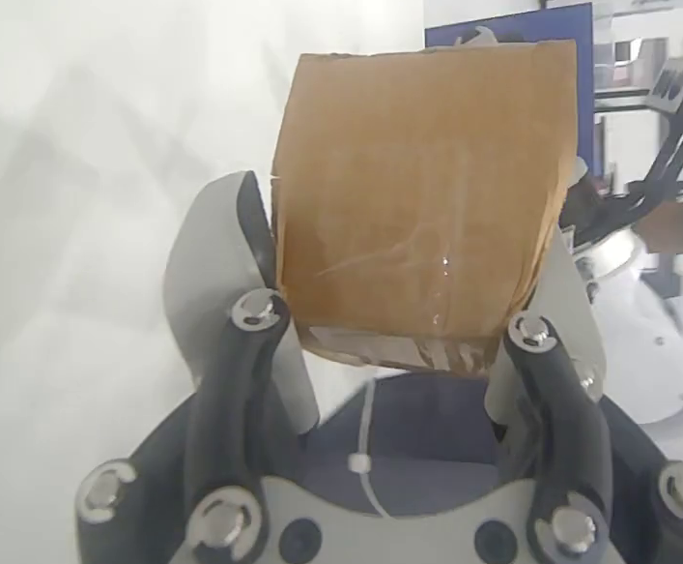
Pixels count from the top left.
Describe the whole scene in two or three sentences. A two-fingered robot gripper with grey and black parts holds a brown cardboard box above a pale surface. Behind the box is a blue panel, and on the right are white equipment and dark cables in a cluttered background.
The spot at (x=286, y=253) further away than the spot at (x=418, y=487)? no
From the camera's point of view, is the spot at (x=14, y=88) more than 7 centimeters away? yes
How far back is the carton at (x=422, y=204) relative to the spot at (x=179, y=539), as seen by the camera? around 3.2 centimeters
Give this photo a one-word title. Grasp
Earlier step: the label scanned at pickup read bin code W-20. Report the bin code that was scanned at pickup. W-20
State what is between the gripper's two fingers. A brown cardboard box
What is the distance between the camera and the spot at (x=508, y=124)? around 10.5 centimeters
